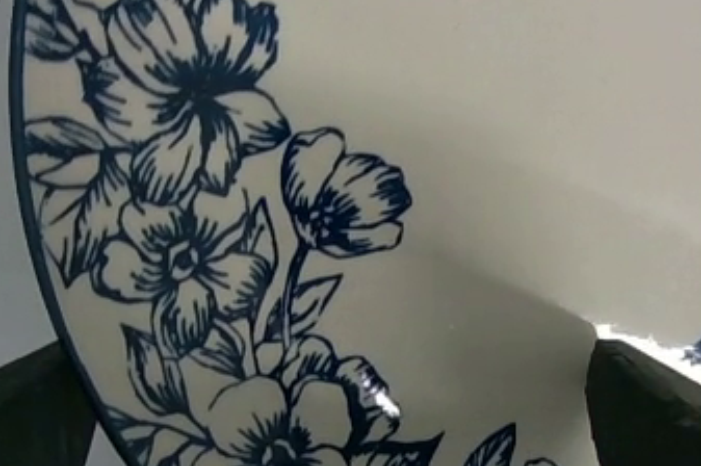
In this picture, the plate at (423,67) is left of the gripper or right?
right
What's the remaining forward stroke to the plate at (423,67)? In centimetres, please. No need to be exact. Number only.
4
